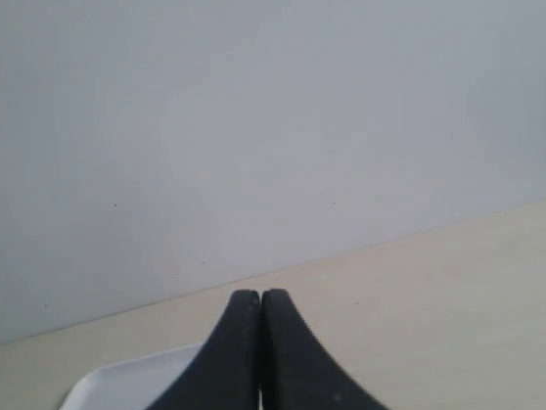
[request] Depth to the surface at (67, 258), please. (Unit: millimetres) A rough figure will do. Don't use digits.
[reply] six hundred ninety millimetres
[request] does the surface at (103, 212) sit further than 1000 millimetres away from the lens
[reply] no
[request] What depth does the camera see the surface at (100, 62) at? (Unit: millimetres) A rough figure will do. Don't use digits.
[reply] five hundred ninety-three millimetres
